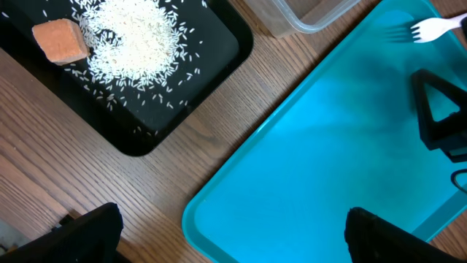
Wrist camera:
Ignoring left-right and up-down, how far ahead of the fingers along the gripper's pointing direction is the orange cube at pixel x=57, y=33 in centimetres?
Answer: Something like 18.0 centimeters.
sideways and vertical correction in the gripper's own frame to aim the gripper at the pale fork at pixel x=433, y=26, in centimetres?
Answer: The in-plane displacement from the gripper axis to the pale fork at pixel x=433, y=26 amounts to 23.1 centimeters to the right and 6.2 centimeters up.
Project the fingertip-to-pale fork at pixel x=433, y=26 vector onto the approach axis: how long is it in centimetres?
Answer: 22.7 centimeters in the pointing direction.
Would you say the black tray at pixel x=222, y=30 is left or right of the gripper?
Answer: From what I can see, left.
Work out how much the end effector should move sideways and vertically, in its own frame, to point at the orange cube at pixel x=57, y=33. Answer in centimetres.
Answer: The in-plane displacement from the gripper axis to the orange cube at pixel x=57, y=33 amounts to 17.5 centimeters to the left and 5.7 centimeters up.
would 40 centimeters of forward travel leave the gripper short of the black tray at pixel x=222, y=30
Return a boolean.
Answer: false
